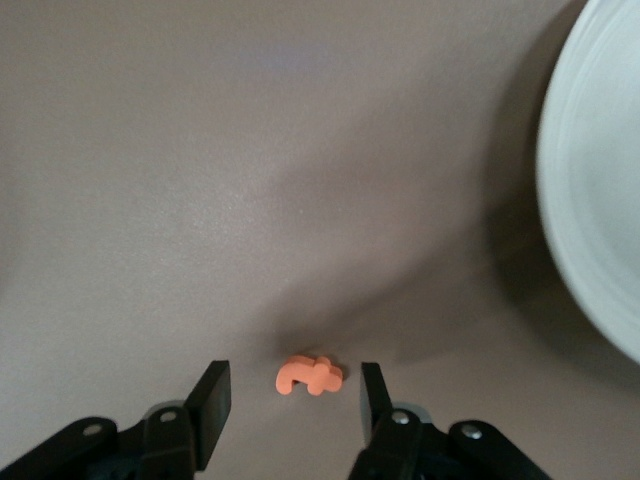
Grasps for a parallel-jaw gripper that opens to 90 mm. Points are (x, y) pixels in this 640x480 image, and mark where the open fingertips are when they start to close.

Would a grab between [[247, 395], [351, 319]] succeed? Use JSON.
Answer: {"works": false, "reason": "slips"}

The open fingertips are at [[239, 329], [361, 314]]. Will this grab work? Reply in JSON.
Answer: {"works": false, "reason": "misses"}

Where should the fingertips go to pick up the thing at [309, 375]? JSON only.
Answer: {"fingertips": [[306, 333], [314, 408]]}

